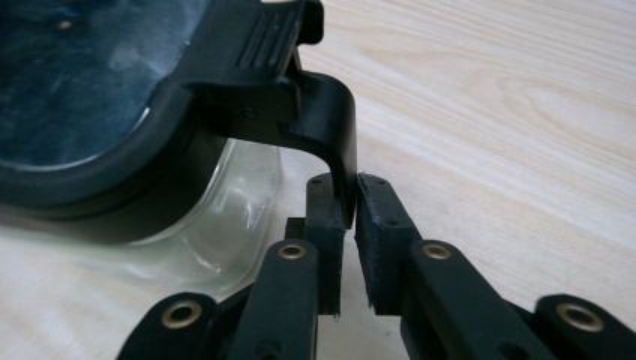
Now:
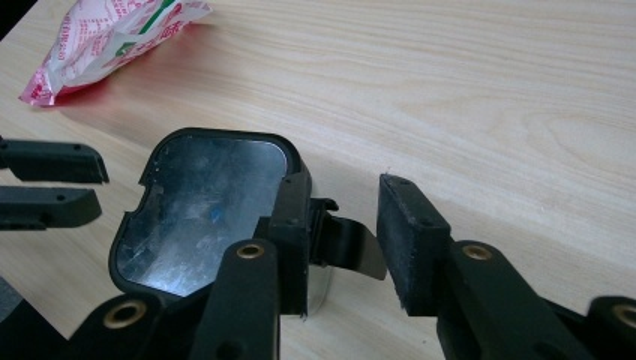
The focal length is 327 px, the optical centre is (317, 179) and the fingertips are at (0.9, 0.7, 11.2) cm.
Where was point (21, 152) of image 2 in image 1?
out of view
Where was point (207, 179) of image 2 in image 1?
out of view
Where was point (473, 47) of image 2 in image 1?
[445, 8]
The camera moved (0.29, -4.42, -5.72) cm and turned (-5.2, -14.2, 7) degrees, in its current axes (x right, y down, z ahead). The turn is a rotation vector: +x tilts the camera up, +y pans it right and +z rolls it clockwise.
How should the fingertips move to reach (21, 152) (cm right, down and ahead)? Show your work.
Same point in image 1: out of view, so can't triangulate
Depth ≈ 15.3 cm
Right of the camera ≈ -14.0 cm
Down from the camera ≈ -1.3 cm
Offset = (right, down, depth) − fingertips = (-14.0, -1.3, 15.3) − (0.9, 0.7, 11.2) = (-14.9, -2.0, 4.1) cm
Between the fingers? no
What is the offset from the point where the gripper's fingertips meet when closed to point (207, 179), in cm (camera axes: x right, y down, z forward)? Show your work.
Same point in image 1: out of view, so can't triangulate
Depth ≈ 13.7 cm
Right of the camera = (x − centre x) × depth / focal length = (207 − 317) × 13.7 / 327 = -4.6 cm
Down from the camera = (y − centre y) × depth / focal length = (179 − 179) × 13.7 / 327 = 0.0 cm
Offset = (right, down, depth) − fingertips = (-4.6, 0.0, 13.7) − (0.9, 0.7, 11.2) = (-5.5, -0.7, 2.5) cm
Between the fingers? no
